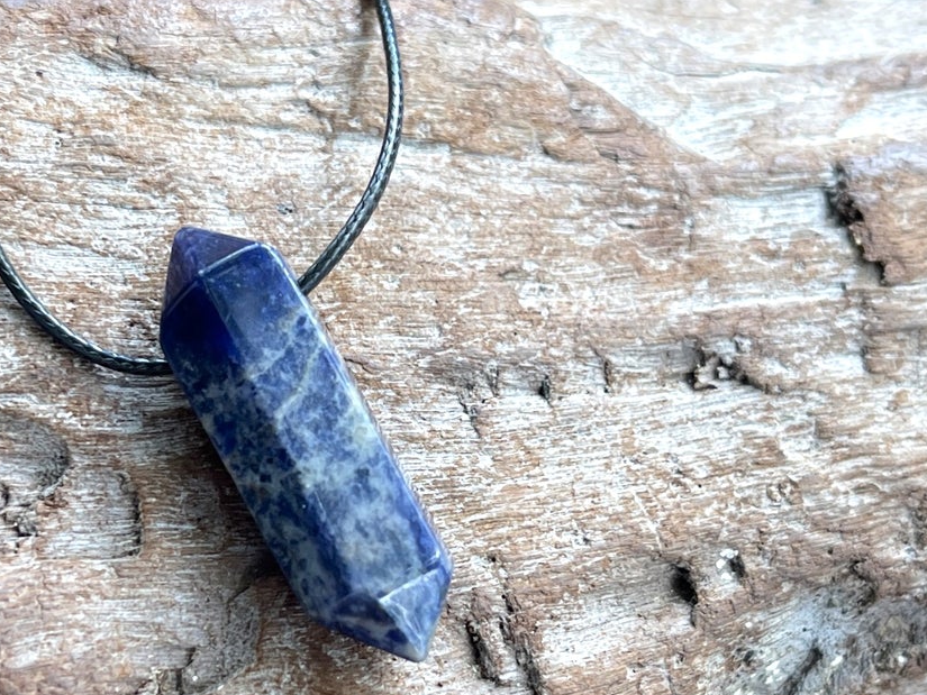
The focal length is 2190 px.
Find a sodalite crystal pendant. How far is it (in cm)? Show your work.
Location: (301, 442)
Endpoints: (184, 229), (421, 660)
Size in pixels = √((421 − 184)² + (660 − 229)²) = 492 px
True size ≈ 3.7 cm
Depth = focal length × true size / size in pixels = 2190 × 3.7 / 492 = 16.5 cm
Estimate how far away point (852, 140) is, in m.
0.19
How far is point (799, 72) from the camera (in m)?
0.20
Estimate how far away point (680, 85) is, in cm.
19.4
